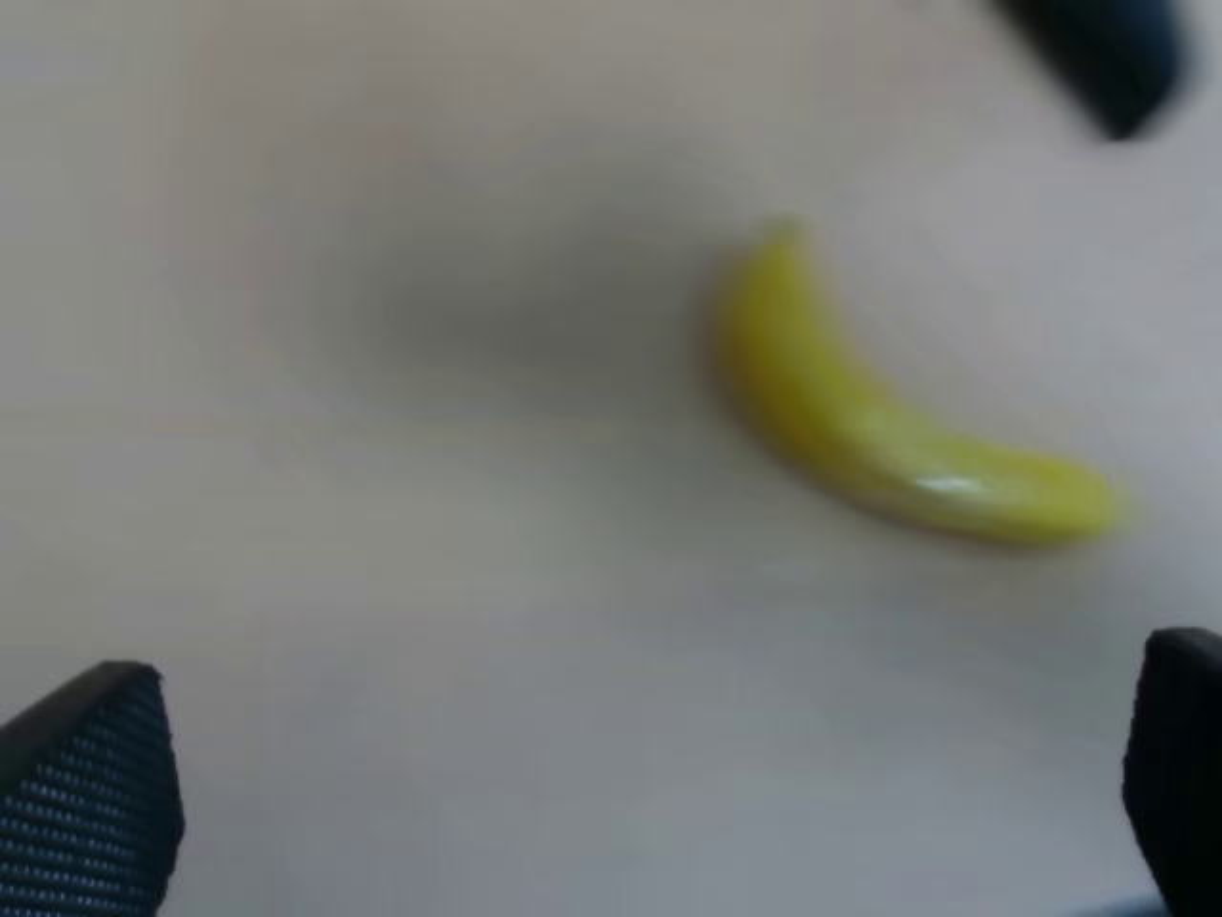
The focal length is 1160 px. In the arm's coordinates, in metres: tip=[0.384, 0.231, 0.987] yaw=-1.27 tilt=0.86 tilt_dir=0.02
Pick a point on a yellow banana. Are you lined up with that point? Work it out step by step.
Yellow banana: pixel (812, 400)
Going straight down, the gripper lands at: (381, 881)
Offset right in the image ≈ 0.130 m
Offset up in the image ≈ 0.147 m
Image right, in the arm's axes = (cos(yaw), sin(yaw)) = (cos(-1.27), sin(-1.27)) = (0.296, -0.955)
Image up, in the arm's axes = (-sin(yaw), cos(yaw)) = (0.955, 0.296)
Move = offset right × image right + offset up × image up = 0.130 × (0.296, -0.955) + 0.147 × (0.955, 0.296) = (0.179, -0.081) m
Goal = tip + move = (0.384, 0.231) + (0.179, -0.081) = (0.563, 0.150) m
Length of the move = √(0.179² + (-0.081)²) = 0.196 m
Lined up (within 0.02 m)? 0.196 ≥ 0.02, so no
